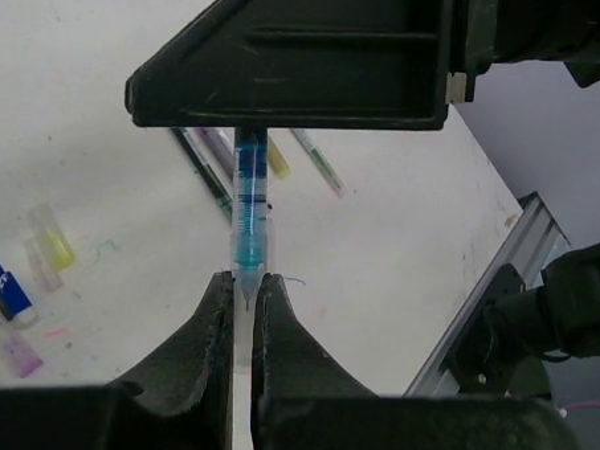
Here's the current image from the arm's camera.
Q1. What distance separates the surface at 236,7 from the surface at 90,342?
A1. About 23.6 cm.

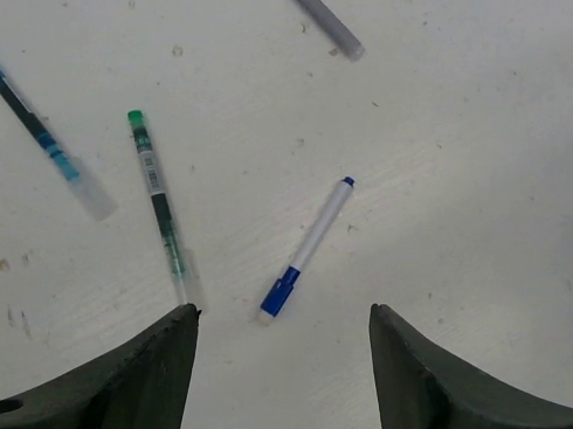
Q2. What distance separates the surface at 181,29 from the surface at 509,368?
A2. About 32.4 cm.

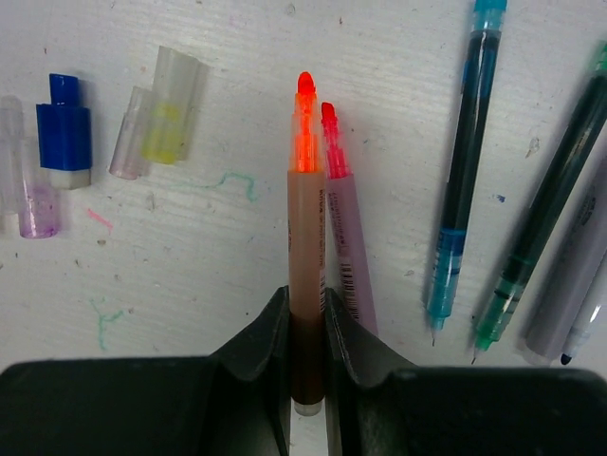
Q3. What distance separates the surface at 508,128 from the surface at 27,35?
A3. About 17.7 cm.

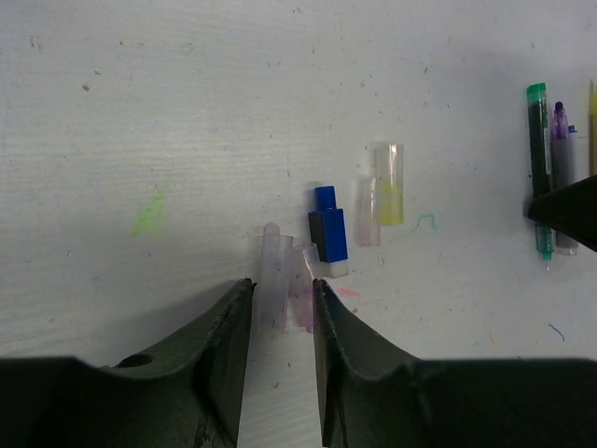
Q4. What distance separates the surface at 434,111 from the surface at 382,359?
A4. About 16.3 cm.

